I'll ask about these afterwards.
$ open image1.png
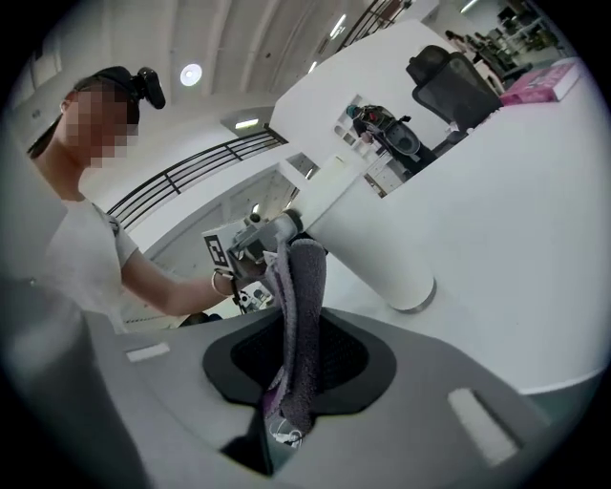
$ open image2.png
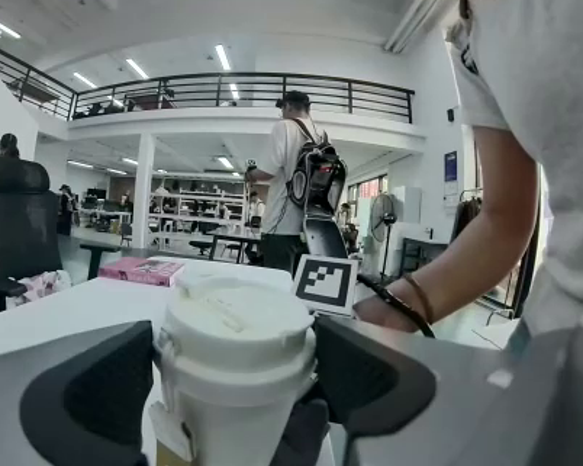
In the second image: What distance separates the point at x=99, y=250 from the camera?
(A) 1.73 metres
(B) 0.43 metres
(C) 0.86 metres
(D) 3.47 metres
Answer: C
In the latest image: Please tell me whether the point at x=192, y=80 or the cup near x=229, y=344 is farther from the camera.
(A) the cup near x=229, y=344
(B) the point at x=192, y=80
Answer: B
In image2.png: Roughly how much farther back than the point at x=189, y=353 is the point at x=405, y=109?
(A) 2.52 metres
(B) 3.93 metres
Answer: B
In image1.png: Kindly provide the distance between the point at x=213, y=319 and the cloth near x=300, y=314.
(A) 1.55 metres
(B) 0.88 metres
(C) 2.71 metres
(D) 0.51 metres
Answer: A
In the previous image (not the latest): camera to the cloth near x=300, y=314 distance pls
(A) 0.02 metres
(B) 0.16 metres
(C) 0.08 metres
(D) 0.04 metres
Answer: C
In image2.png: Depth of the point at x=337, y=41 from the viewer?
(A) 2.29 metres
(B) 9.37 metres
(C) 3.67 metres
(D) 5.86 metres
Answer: C
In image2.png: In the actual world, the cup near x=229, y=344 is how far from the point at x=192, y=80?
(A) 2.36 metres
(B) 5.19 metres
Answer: B
